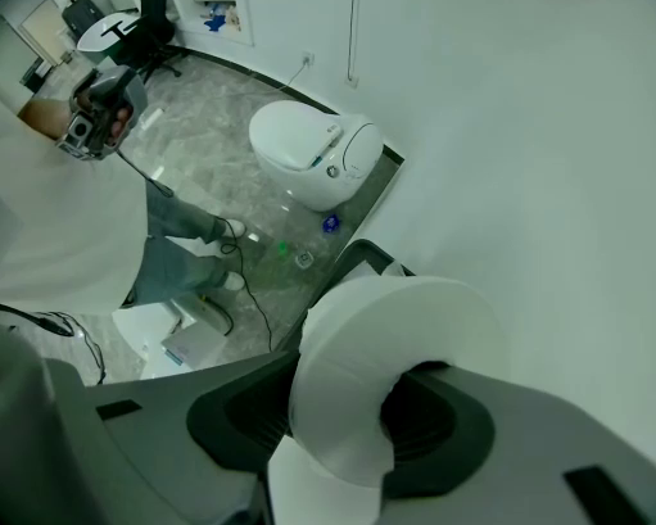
[request] Distance of the surface at (324, 406) from the lens? Use mm. A rough figure will do.
[reply] Around 70 millimeters
[request] Depth of the toilet paper roll @ (372, 334) from the viewer? Use mm. A rough figure will do.
[reply] Around 69 millimeters
[request] depth from camera for the surface at (374, 343)
Use mm. A rough figure will do.
[reply] Around 69 millimeters
[request] In this picture, how far from the camera is the surface at (446, 349)? Use mm. A rough figure will do.
[reply] Around 70 millimeters
[request] Depth reading at the surface at (414, 312)? Use mm. A rough figure will do.
[reply] Around 69 millimeters
[request] please estimate depth for the surface at (366, 426)
Use mm. A rough figure will do.
[reply] Around 71 millimeters
[request] Let me know the depth of the surface at (348, 385). Use mm. A rough figure will do.
[reply] Around 70 millimeters
